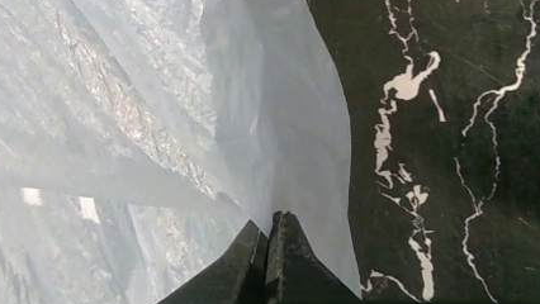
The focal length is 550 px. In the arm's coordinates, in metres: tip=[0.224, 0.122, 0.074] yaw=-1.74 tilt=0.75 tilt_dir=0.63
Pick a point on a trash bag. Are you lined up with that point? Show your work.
Trash bag: at (53, 101)
Where the gripper would land if lowered vertically: (373, 155)
Offset right in the image ≈ -0.120 m
Offset up in the image ≈ 0.012 m
Image right, in the arm's axes = (cos(yaw), sin(yaw)) = (cos(-1.74), sin(-1.74)) = (-0.168, -0.986)
Image up, in the arm's axes = (-sin(yaw), cos(yaw)) = (0.986, -0.168)
Move = offset right · image right + offset up · image up = -0.120 · (-0.168, -0.986) + 0.012 · (0.986, -0.168) = (0.032, 0.116) m
New position = tip + move = (0.224, 0.122) + (0.032, 0.116) = (0.256, 0.238) m
Length of the move = √(0.032² + 0.116²) = 0.120 m
Lined up (within 0.02 m)? 0.120 ≥ 0.02, so no
